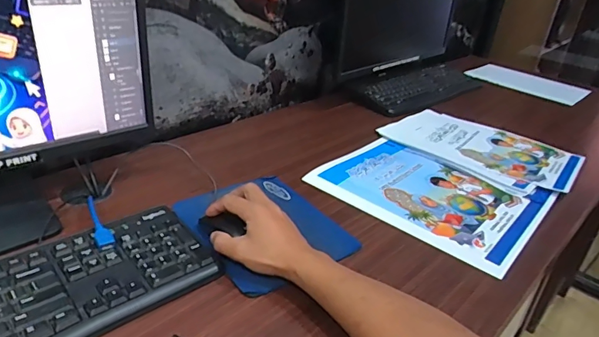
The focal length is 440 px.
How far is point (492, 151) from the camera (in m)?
0.88
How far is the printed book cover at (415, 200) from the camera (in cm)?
72.1
